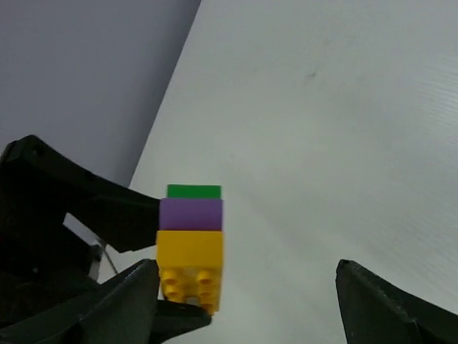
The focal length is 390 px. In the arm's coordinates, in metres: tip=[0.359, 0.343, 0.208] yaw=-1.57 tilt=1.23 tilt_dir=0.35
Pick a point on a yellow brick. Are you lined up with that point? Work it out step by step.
Yellow brick: at (188, 254)
Going straight down, the gripper lands at: (441, 283)
Gap right in the image ≈ -0.041 m
Gap up in the image ≈ 0.009 m
Image right, in the arm's axes = (cos(yaw), sin(yaw)) = (cos(-1.57), sin(-1.57)) = (0.001, -1.000)
Image up, in the arm's axes = (-sin(yaw), cos(yaw)) = (1.000, 0.001)
Move = gap right × image right + gap up × image up = -0.041 × (0.001, -1.000) + 0.009 × (1.000, 0.001) = (0.009, 0.041) m
Goal = tip + move = (0.359, 0.343) + (0.009, 0.041) = (0.368, 0.384) m
Distance to move = √(0.009² + 0.041²) = 0.042 m
Lined up (within 0.02 m)? 0.042 ≥ 0.02, so no
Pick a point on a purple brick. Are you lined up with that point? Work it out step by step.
Purple brick: at (180, 214)
Going straight down, the gripper lands at: (441, 283)
Gap right in the image ≈ -0.052 m
Gap up in the image ≈ 0.031 m
Image right, in the arm's axes = (cos(yaw), sin(yaw)) = (cos(-1.57), sin(-1.57)) = (0.001, -1.000)
Image up, in the arm's axes = (-sin(yaw), cos(yaw)) = (1.000, 0.001)
Move = gap right × image right + gap up × image up = -0.052 × (0.001, -1.000) + 0.031 × (1.000, 0.001) = (0.031, 0.052) m
Goal = tip + move = (0.359, 0.343) + (0.031, 0.052) = (0.390, 0.395) m
Distance to move = √(0.031² + 0.052²) = 0.061 m
Lined up (within 0.02 m)? 0.061 ≥ 0.02, so no
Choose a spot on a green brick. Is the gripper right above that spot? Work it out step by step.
Green brick: at (175, 190)
Going straight down, the gripper lands at: (441, 283)
Gap right in the image ≈ -0.072 m
Gap up in the image ≈ 0.050 m
Image right, in the arm's axes = (cos(yaw), sin(yaw)) = (cos(-1.57), sin(-1.57)) = (0.001, -1.000)
Image up, in the arm's axes = (-sin(yaw), cos(yaw)) = (1.000, 0.001)
Move = gap right × image right + gap up × image up = -0.072 × (0.001, -1.000) + 0.050 × (1.000, 0.001) = (0.050, 0.072) m
Goal = tip + move = (0.359, 0.343) + (0.050, 0.072) = (0.409, 0.415) m
Distance to move = √(0.050² + 0.072²) = 0.088 m
Lined up (within 0.02 m)? 0.088 ≥ 0.02, so no
